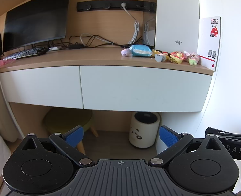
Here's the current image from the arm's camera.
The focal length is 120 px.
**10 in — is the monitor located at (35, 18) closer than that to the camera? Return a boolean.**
false

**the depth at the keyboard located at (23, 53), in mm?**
588 mm

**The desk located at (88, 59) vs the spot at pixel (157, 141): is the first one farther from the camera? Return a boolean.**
false

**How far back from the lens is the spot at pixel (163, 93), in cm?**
42.0 cm

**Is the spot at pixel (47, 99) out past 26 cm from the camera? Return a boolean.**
true

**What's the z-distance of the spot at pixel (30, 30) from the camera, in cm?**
66.2 cm

